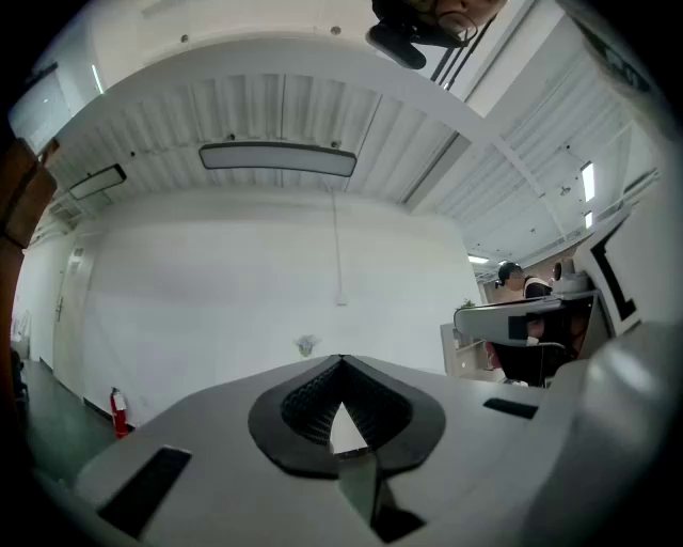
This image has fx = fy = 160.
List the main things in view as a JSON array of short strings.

["gripper jaws", "wall", "ceiling lights", "fire extinguisher", "door", "person seated at a desk", "partly visible face", "desk"]

Calculate the distance from the surface at <212, 384> to the surface at <329, 231>.

162.7 centimeters

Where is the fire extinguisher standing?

On the floor, next to the wall

Please tell me the depth of the white curved wall at <267, 290> as seen from the camera.

120.9 centimeters

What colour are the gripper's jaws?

Black

